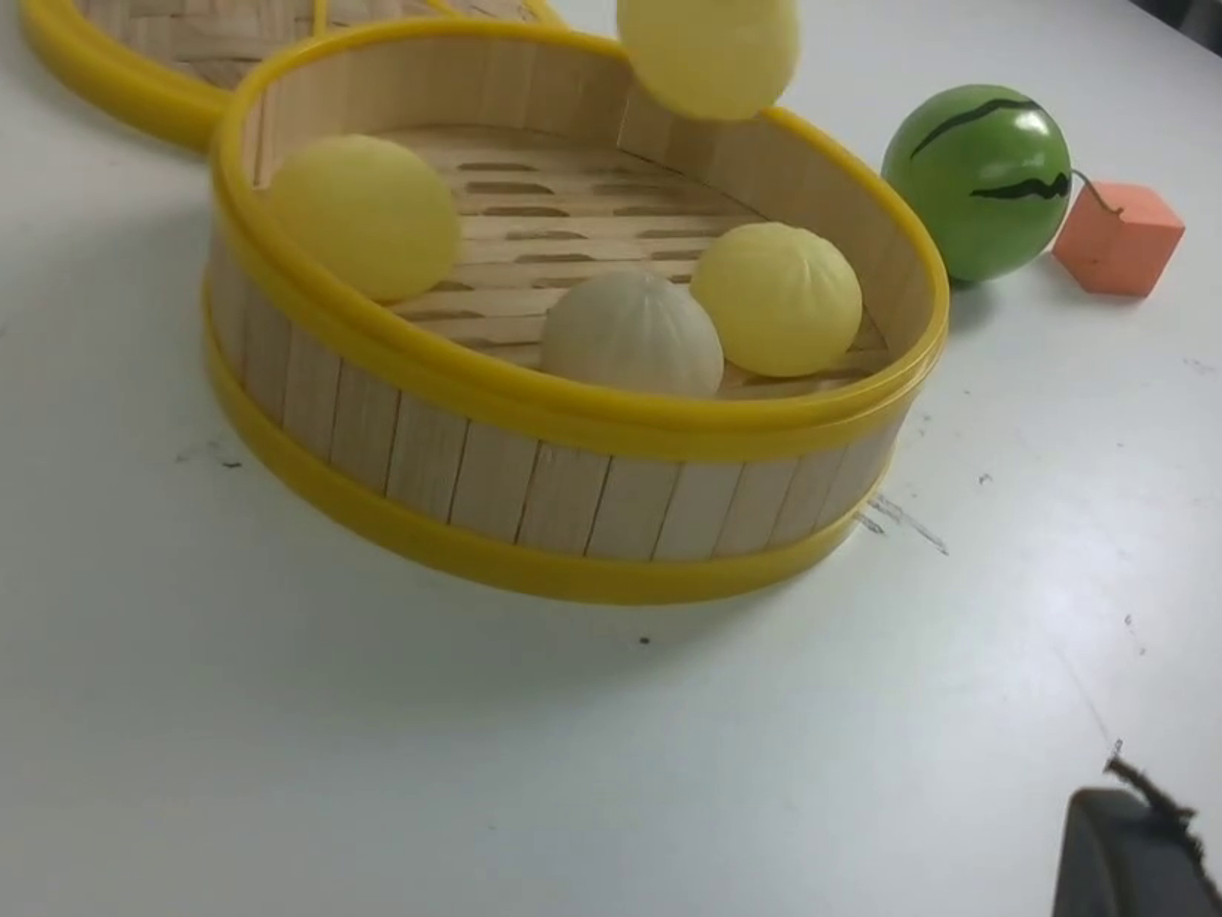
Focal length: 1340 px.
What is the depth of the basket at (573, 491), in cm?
35.9
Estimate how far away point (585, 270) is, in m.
0.430
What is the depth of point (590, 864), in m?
0.297
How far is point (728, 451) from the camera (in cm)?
33.5
